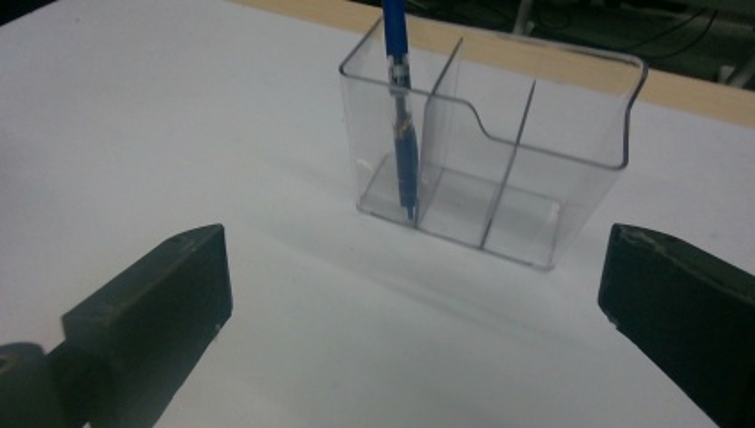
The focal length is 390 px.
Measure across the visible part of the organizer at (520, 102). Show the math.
Actual size ≈ 12.4 cm
Edge pixels: (345, 119), (622, 169)
Size in the image = √((622 - 345)² + (169 - 119)²) = 281 px
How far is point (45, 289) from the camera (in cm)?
22.3
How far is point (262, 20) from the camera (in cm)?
41.4
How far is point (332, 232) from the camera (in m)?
0.244
